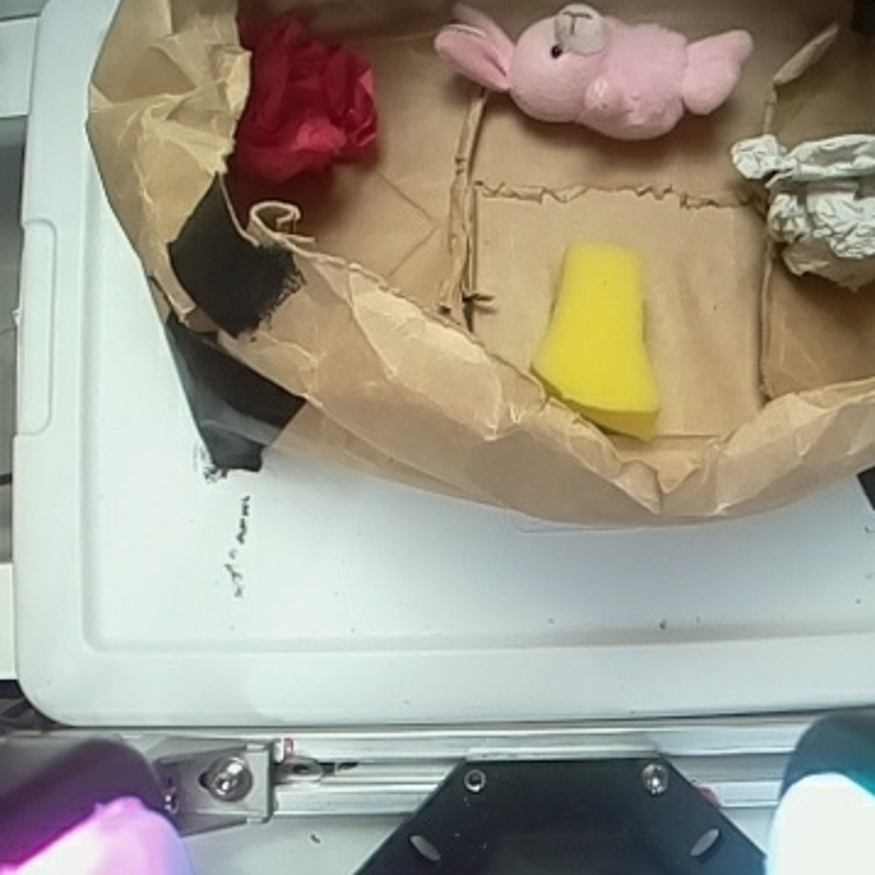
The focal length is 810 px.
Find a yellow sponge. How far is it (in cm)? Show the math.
Position in the image: (595, 345)
Edge pixels: (541, 340), (646, 340)
Apparent size = 646 - 541 = 105 px
Real size ≈ 3.4 cm
Depth = focal length · real size / apparent size = 810 · 3.4 / 105 = 26.2 cm
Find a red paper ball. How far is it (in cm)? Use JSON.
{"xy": [301, 106], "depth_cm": 26.9}
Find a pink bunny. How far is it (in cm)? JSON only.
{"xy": [602, 74], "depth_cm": 26.7}
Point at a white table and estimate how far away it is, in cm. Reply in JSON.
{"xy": [565, 617], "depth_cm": 28.5}
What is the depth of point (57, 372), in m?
0.305
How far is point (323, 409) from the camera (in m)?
0.193
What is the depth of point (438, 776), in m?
0.286
